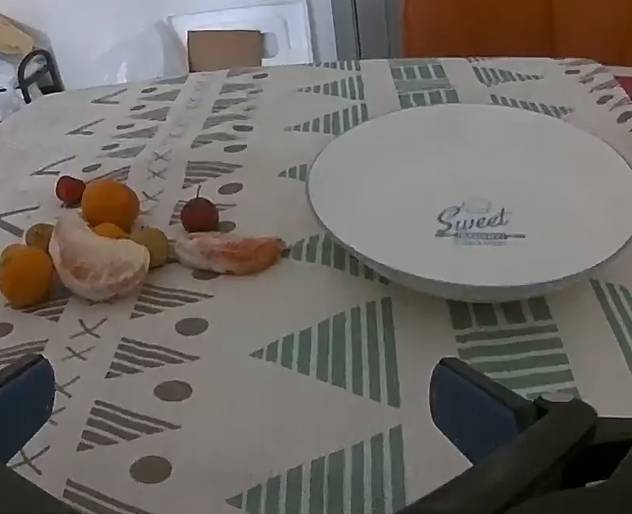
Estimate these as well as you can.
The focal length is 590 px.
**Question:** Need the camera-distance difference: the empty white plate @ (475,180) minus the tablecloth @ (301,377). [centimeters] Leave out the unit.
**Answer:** 10.8

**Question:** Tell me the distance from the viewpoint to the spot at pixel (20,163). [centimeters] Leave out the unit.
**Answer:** 50.5

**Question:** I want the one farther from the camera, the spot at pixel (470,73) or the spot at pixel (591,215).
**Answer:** spot at pixel (470,73)

